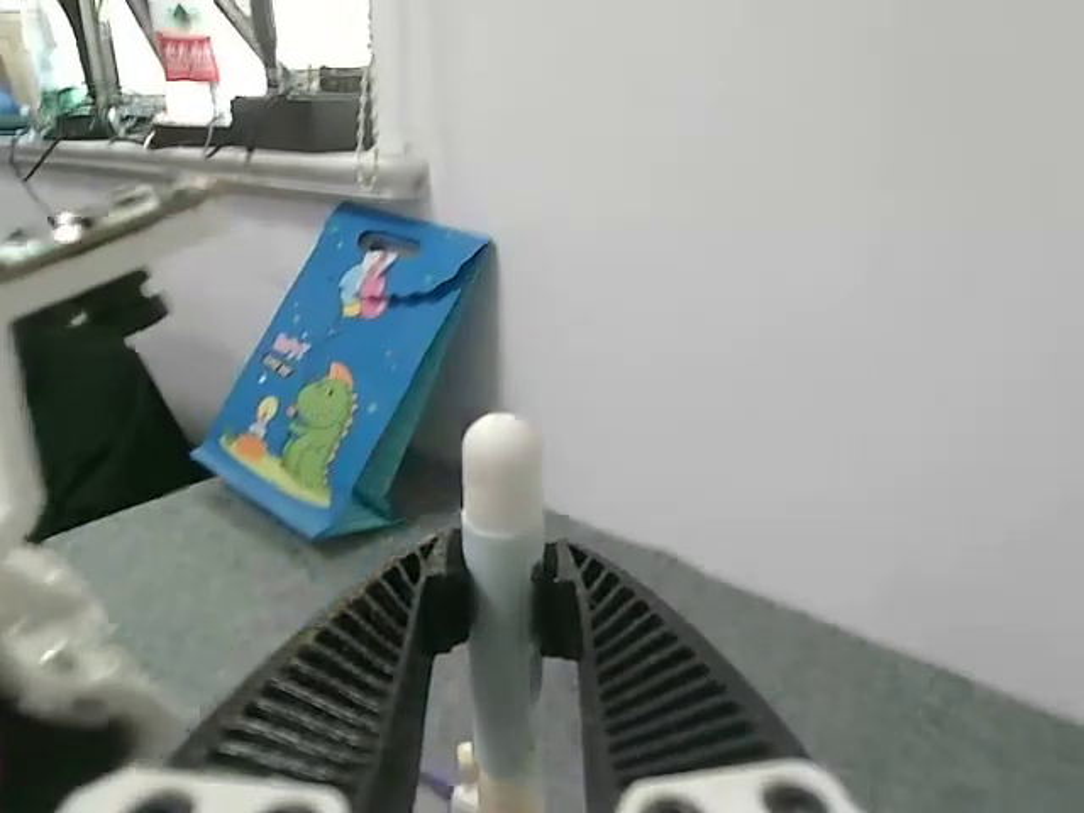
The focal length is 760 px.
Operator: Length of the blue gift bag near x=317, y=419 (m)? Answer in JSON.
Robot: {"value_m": 0.257}
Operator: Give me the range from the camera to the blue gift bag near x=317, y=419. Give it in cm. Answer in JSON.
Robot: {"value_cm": 59.7}
